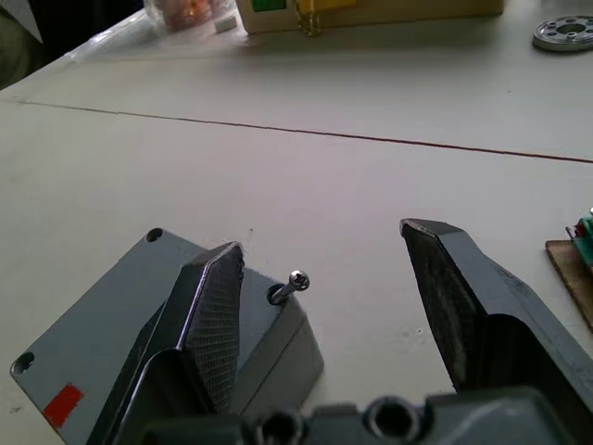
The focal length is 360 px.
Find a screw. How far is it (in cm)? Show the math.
Pixel: (299, 282)
Edge pixels: (274, 304), (306, 273)
Size in pixels = √((306 - 274)² + (304 - 273)²) = 45 px
Actual size ≈ 1.4 cm
Depth = focal length × actual size / size in pixels = 360 × 1.4 / 45 = 11.2 cm
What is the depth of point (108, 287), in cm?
13.5
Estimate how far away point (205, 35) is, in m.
0.48
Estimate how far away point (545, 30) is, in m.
0.26
